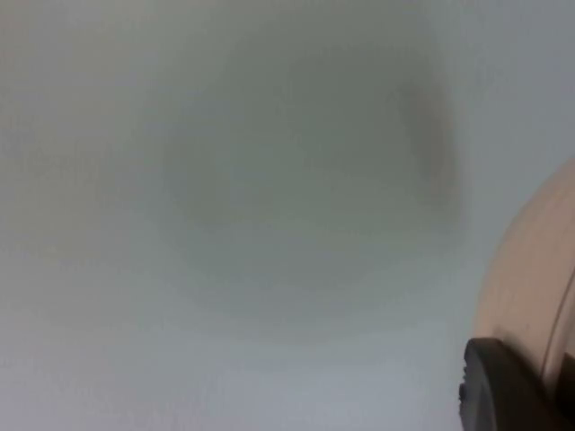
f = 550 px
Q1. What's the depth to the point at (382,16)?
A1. 0.261 m

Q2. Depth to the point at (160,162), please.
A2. 0.235 m

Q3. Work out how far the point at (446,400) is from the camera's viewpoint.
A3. 0.281 m

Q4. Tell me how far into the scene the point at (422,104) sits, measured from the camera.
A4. 0.269 m

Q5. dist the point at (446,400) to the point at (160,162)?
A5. 0.183 m

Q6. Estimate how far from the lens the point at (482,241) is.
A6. 0.282 m

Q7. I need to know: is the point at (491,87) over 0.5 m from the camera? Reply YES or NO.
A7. NO

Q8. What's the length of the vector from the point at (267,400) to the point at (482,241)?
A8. 0.134 m

